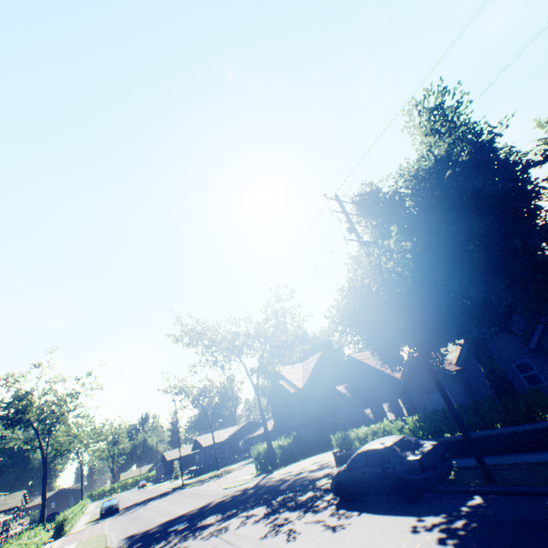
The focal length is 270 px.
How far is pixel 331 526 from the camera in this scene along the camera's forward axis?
350 inches

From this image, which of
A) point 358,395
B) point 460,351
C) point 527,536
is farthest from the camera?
point 358,395

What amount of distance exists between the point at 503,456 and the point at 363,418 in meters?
27.5

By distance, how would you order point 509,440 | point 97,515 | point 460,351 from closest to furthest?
1. point 509,440
2. point 460,351
3. point 97,515

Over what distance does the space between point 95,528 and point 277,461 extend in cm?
1764

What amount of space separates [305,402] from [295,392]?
1962 mm

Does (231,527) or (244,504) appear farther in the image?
(244,504)

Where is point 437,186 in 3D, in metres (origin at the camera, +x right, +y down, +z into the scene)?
(6.92, -3.72, 11.62)

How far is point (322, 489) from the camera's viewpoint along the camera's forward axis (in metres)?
13.5

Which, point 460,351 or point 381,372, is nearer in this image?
point 460,351

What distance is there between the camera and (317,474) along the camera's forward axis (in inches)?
681

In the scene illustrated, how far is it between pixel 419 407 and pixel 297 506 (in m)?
14.4

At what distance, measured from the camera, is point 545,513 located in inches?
234

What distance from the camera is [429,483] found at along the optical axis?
27.6 feet

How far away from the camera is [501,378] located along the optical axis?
12.5 metres

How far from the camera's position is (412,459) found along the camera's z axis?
349 inches

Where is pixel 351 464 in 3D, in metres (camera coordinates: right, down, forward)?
(3.02, 7.43, 10.68)

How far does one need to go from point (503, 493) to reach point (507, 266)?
651 cm

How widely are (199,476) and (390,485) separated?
52582 millimetres

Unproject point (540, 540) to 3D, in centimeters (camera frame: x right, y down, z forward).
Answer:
(501, 501, 514)

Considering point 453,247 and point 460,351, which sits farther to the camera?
point 460,351

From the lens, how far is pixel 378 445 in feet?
33.0

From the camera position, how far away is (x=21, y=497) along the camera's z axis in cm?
4922
